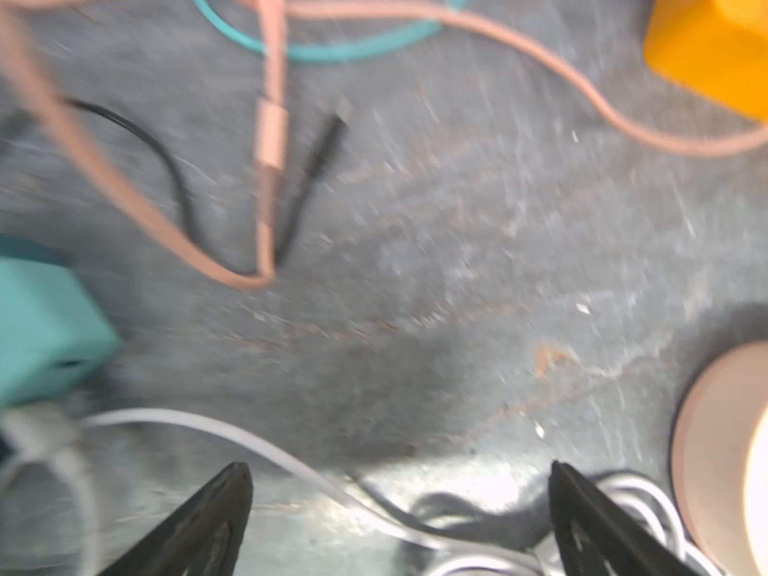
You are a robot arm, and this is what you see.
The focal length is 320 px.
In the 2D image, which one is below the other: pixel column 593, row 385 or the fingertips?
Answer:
the fingertips
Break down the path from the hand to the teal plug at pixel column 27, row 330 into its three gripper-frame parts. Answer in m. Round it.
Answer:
left by 0.11 m; up by 0.04 m; forward by 0.02 m
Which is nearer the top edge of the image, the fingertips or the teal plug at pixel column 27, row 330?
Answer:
the teal plug at pixel column 27, row 330
